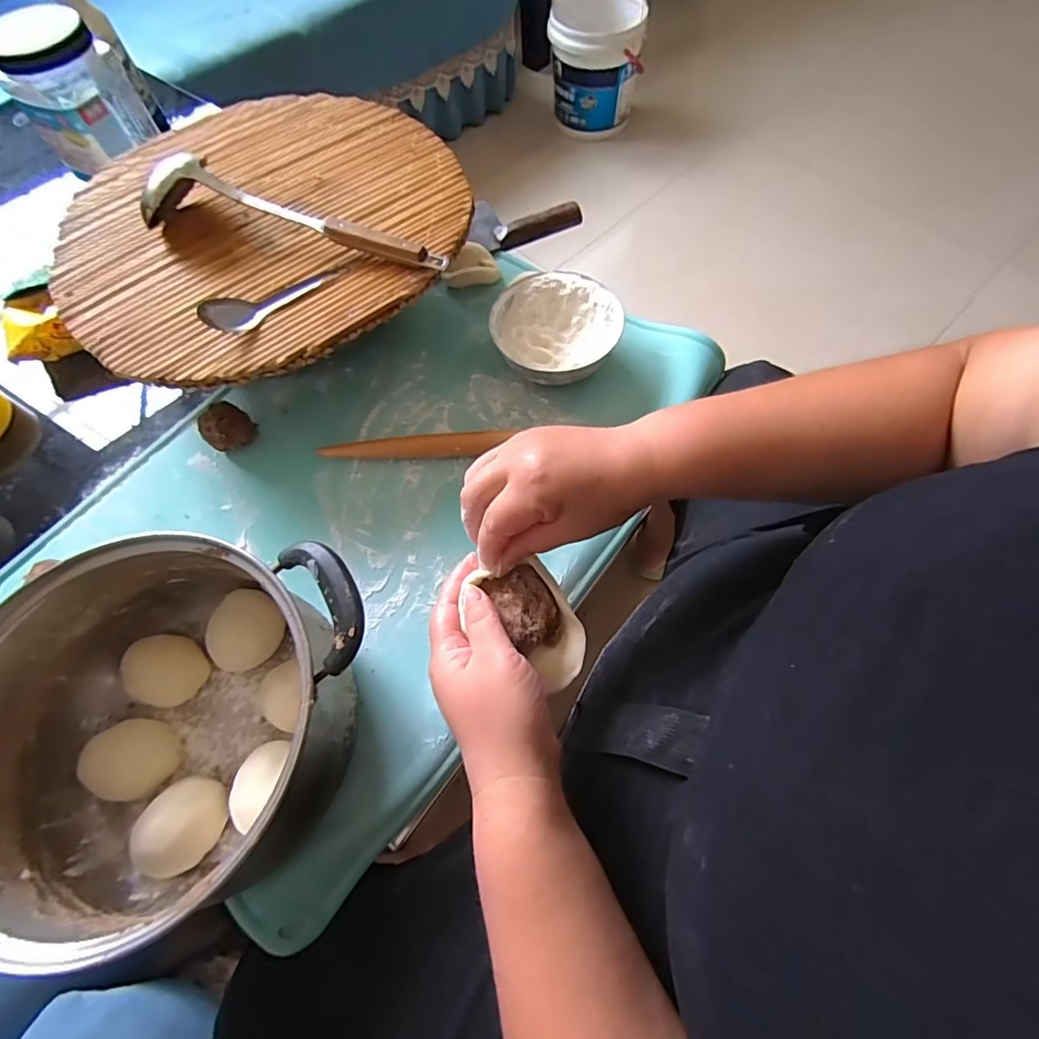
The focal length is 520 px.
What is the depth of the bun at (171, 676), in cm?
45.9
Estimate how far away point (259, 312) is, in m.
0.477
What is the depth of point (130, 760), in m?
0.415
